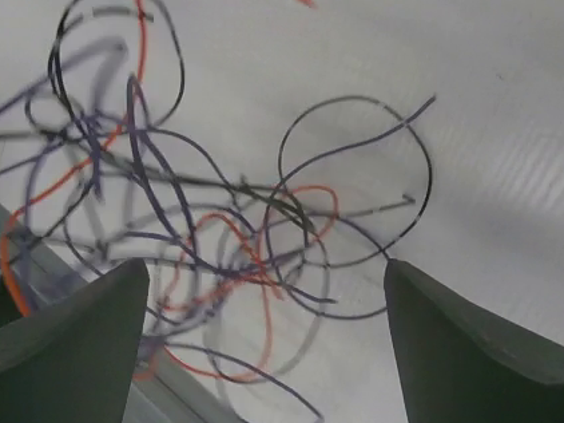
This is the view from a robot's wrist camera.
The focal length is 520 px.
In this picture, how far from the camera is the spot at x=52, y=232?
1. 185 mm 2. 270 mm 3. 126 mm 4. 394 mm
4. 394 mm
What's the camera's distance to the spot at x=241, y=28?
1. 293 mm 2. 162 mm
1. 293 mm
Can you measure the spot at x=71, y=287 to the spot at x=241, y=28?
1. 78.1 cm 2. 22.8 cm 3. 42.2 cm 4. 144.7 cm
2. 22.8 cm
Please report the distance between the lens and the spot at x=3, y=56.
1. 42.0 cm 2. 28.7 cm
1. 42.0 cm
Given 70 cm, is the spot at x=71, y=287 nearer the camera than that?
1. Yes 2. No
1. Yes
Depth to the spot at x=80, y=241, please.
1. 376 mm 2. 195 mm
1. 376 mm
